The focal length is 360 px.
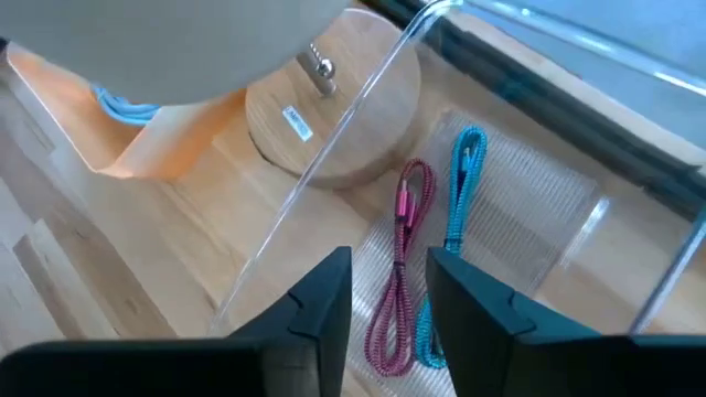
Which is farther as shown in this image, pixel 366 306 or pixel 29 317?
pixel 29 317

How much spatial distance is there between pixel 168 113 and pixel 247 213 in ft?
0.327

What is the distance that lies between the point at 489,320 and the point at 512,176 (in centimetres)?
21.8

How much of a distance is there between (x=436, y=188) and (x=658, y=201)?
0.478ft

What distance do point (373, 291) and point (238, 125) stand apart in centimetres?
19.1

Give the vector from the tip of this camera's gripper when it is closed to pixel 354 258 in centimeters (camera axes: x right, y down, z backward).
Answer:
(-1.4, 2.8, -16.7)

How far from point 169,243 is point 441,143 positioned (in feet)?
0.828

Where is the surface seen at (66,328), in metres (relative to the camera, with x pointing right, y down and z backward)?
(-0.271, 0.120, -0.326)

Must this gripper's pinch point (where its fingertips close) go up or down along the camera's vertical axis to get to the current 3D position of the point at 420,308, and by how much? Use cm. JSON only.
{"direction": "down", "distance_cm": 6.0}

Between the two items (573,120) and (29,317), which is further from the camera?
(29,317)

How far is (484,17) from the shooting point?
0.275m

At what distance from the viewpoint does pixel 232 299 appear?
29.3 cm

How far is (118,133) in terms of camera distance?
1.123 ft

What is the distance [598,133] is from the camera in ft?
0.787

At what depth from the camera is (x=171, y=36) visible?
0.318ft

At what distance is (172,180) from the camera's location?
1.088ft

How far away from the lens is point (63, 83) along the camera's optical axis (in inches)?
13.38

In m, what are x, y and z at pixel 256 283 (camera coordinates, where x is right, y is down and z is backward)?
(-0.084, 0.070, -0.291)

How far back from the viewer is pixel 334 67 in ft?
0.905

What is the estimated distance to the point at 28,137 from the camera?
15.29 inches

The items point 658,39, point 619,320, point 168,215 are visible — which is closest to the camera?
point 619,320

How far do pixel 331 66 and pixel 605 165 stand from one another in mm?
203

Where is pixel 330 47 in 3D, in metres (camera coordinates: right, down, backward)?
(-0.023, -0.119, -0.281)

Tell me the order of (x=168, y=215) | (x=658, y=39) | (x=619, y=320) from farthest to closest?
(x=168, y=215) > (x=658, y=39) > (x=619, y=320)

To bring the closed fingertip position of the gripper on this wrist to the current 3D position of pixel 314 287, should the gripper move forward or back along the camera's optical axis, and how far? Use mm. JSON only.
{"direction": "back", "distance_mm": 32}

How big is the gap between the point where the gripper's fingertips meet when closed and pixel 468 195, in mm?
155
